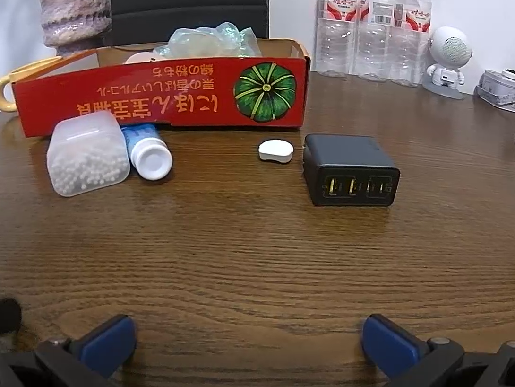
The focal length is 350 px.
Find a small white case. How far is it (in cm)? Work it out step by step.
Location: (274, 151)
Endpoints: (258, 148), (293, 153)
Size in the image = √((293 - 258)² + (153 - 148)²) = 35 px
Physical size ≈ 2.9 cm
Depth = focal length × physical size / size in the image = 350 × 2.9 / 35 = 29.0 cm
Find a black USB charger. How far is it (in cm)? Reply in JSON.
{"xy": [349, 175], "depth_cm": 22.1}
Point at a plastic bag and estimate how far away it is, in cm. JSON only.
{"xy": [210, 39], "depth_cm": 34.4}
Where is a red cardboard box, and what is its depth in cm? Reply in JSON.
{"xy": [164, 97], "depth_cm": 31.6}
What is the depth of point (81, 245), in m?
0.20
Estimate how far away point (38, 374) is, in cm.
7.2
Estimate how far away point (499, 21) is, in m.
0.47
